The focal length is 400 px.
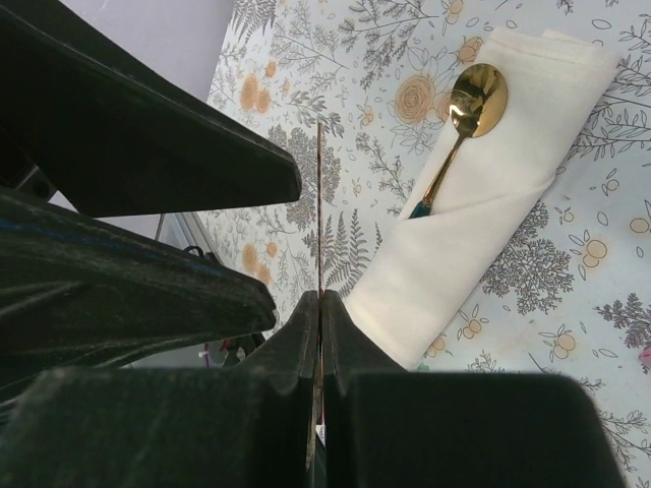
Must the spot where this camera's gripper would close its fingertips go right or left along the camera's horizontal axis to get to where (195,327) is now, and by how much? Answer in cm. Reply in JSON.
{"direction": "left", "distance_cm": 2.6}

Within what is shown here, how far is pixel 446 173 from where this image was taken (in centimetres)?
29.1

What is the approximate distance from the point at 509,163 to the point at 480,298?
97 millimetres

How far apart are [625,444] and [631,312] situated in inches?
2.96

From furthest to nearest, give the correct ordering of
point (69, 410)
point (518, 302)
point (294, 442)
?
1. point (518, 302)
2. point (294, 442)
3. point (69, 410)

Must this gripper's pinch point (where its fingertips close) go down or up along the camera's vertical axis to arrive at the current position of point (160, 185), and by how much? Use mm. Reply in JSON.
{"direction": "up", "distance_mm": 37}

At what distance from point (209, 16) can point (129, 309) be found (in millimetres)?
632

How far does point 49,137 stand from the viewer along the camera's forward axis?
10.6cm

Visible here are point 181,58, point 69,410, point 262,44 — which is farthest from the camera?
point 181,58

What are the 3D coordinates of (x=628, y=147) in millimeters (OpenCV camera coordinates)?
(168, -56, 219)

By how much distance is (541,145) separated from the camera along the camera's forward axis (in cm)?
23.6

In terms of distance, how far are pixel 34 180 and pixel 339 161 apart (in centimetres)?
30.3

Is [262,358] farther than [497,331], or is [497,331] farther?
[497,331]

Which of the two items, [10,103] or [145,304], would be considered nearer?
[145,304]

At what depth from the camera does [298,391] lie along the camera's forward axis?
0.043 m

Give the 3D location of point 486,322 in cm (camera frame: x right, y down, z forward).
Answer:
(11.5, 5.3, 28.4)

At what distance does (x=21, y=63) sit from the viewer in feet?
0.297

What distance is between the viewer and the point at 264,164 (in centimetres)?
10.6

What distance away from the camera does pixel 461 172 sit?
28.1cm

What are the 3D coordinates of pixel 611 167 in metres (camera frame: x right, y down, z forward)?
(0.163, -0.046, 0.225)

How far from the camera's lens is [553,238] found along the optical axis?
0.249 meters

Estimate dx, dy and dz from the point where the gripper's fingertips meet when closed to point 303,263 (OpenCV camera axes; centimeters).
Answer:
(-2.3, -0.2, 29.6)

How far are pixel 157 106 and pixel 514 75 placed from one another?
22.5cm

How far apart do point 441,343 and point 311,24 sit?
35.1 centimetres

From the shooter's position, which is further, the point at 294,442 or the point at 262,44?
the point at 262,44

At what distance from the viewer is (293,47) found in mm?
452

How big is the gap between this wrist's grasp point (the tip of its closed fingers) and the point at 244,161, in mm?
64
